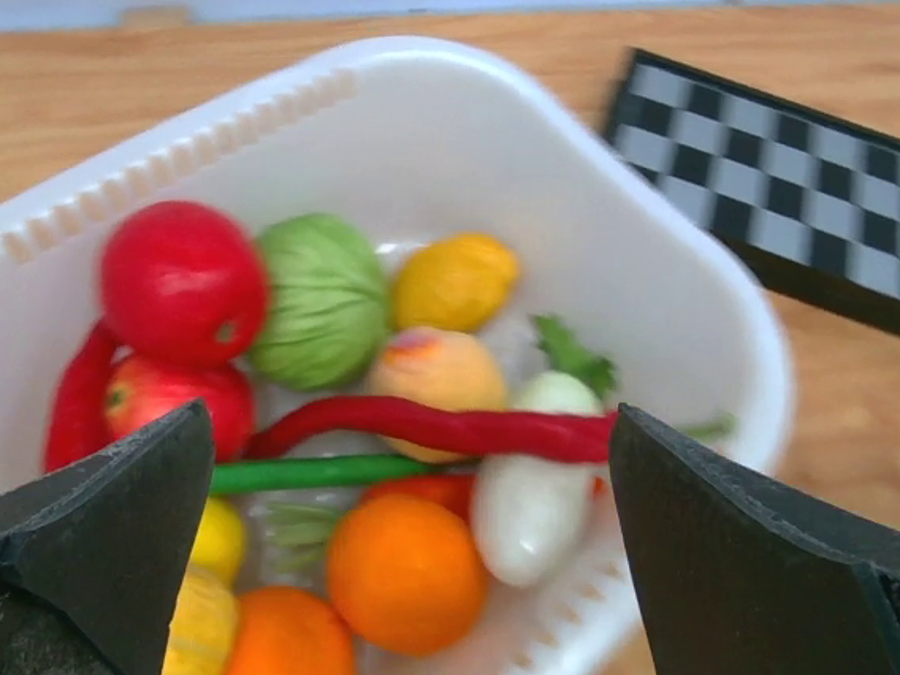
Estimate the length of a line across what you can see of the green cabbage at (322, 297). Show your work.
Physical size ≈ 9.8 cm
Endpoints: (317, 390), (327, 213)
Apparent size = √((327 − 317)² + (390 − 213)²) = 177 px
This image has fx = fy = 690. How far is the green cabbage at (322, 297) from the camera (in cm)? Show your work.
Distance = focal length × physical size / apparent size = 690 × 9.8 / 177 = 38.2 cm
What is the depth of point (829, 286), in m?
0.48
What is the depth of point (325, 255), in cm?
35.8
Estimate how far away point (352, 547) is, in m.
0.32
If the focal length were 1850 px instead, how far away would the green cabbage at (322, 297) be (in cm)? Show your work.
Distance = focal length × physical size / apparent size = 1850 × 9.8 / 177 = 102.4 cm
